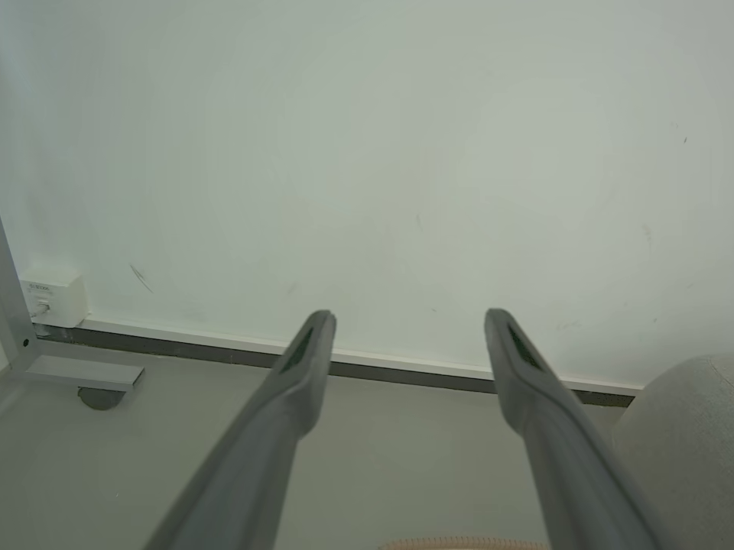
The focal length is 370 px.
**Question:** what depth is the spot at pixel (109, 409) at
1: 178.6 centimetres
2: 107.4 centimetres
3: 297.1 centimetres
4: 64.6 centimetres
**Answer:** 4

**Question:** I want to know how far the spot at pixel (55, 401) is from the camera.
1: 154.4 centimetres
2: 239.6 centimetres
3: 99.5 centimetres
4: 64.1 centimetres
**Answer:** 4

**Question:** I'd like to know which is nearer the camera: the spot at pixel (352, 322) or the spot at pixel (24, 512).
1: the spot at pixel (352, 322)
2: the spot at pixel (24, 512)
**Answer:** 2

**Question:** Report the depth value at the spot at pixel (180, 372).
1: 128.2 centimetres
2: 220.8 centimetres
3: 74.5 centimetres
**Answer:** 3

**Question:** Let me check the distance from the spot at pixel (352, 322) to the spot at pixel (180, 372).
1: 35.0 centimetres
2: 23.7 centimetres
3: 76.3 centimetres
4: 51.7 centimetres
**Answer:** 1

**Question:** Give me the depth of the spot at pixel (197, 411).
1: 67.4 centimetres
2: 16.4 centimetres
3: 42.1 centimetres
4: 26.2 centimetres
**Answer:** 1

